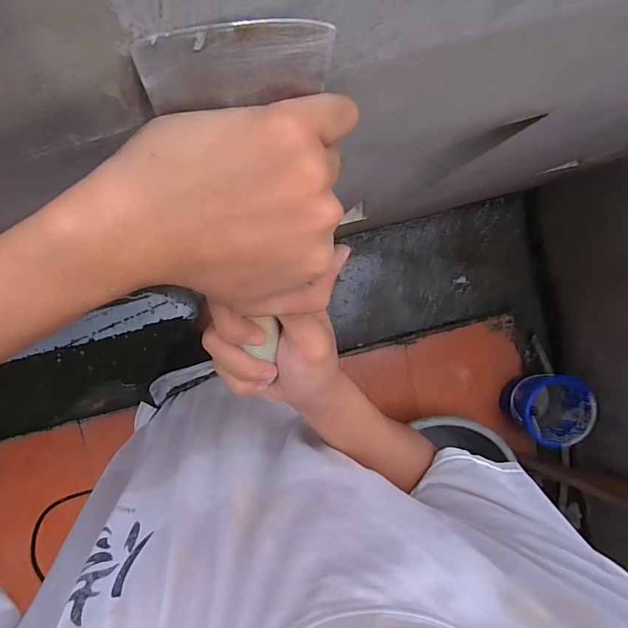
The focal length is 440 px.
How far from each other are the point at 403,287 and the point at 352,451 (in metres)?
1.326

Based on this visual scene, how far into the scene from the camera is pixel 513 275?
5.653 ft

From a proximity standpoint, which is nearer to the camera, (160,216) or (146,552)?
(160,216)

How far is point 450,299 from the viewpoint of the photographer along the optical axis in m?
1.716

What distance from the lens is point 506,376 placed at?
5.608ft

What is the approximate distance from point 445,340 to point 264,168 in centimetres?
161.7

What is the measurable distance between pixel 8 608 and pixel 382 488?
251 mm

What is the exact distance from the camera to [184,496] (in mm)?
306

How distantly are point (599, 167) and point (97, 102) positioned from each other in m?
1.563

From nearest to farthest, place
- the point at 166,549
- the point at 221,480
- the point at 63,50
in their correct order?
the point at 63,50, the point at 166,549, the point at 221,480

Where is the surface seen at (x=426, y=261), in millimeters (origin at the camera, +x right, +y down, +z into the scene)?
(391, -179, 1682)

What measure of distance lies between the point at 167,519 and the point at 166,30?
276mm

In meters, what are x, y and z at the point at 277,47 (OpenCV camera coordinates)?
(-0.015, -0.095, 0.165)

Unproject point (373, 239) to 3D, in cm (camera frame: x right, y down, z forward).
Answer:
(19.8, -25.9, 164.5)

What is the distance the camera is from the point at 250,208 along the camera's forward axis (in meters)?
0.173

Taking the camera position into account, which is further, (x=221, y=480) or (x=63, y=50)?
(x=221, y=480)

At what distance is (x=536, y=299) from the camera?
1.709m

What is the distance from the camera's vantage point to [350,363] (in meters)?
1.655

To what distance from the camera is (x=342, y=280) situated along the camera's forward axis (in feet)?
5.361

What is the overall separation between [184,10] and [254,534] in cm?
26.6

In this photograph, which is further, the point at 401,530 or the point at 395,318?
the point at 395,318

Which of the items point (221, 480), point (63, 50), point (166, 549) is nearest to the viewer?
point (63, 50)

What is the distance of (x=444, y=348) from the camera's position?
1.696 metres
